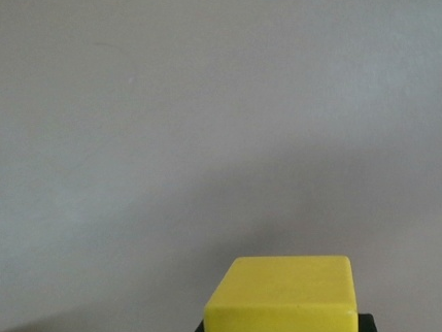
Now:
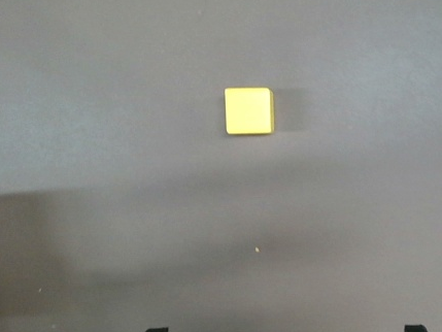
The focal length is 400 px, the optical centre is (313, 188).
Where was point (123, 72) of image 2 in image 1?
[61, 172]
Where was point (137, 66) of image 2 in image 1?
[76, 161]
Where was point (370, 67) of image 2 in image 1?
[352, 94]
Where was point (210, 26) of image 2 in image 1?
[147, 93]
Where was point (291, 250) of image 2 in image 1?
out of view
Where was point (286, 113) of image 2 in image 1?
[264, 175]
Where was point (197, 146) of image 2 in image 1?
[168, 238]
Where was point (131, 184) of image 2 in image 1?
[104, 298]
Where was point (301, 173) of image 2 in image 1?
[299, 242]
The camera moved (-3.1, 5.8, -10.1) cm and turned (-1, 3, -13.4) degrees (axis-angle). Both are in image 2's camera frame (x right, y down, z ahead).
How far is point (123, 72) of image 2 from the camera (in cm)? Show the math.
In image 1: (61, 172)
Lens distortion: small
Without the rotation = (61, 172) rotated by (1, -3, 13.4) degrees = (42, 102)
Disparity in x = 42 − 123 = -81 px
Pixels from centre = 42 − 313 = -271 px
Depth = (focal length × move right − pixels from centre × move ahead) ÷ disparity = (400 × (-3.1) − (-271) × (-10.1)) ÷ (-81) = (-1240 − 2737.1) ÷ (-81) = -3977.1 ÷ (-81) = 49.1 cm
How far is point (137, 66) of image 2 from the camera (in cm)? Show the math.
In image 1: (76, 161)
Lens distortion: small
Without the rotation = (76, 161) rotated by (1, -3, 13.4) degrees = (60, 94)
Disparity in x = 60 − 137 = -77 px
Pixels from centre = 60 − 313 = -253 px
Depth = (focal length × move right − pixels from centre × move ahead) ÷ disparity = (400 × (-3.1) − (-253) × (-10.1)) ÷ (-77) = (-1240 − 2555.3) ÷ (-77) = -3795.3 ÷ (-77) = 49.3 cm
